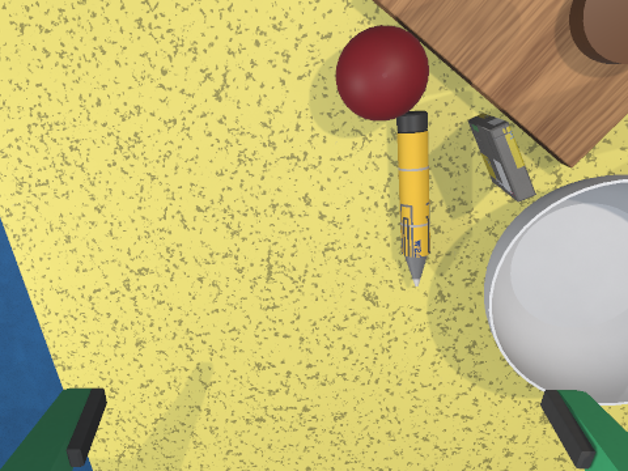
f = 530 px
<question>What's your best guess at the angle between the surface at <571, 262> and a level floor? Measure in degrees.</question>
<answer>About 0°</answer>
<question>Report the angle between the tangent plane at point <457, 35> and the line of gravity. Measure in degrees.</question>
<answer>About 90°</answer>
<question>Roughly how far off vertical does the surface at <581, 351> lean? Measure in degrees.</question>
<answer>About 42°</answer>
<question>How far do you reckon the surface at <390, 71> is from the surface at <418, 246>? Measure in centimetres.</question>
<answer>About 10.6 centimeters</answer>
